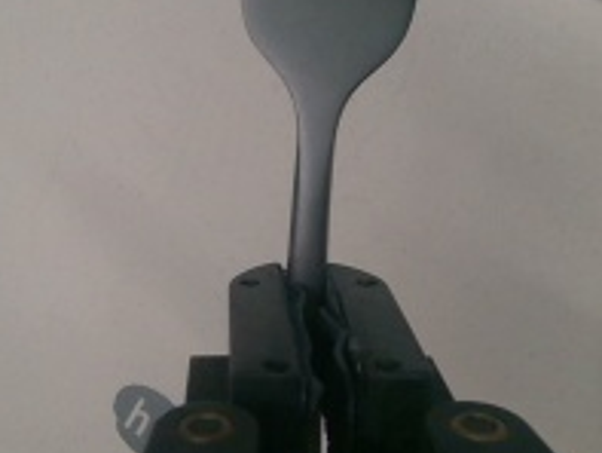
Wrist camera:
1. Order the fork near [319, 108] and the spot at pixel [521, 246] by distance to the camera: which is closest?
The fork near [319, 108].
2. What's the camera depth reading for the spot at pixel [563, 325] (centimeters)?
18.1 centimeters.
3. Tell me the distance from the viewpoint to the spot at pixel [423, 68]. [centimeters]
20.3 centimeters.
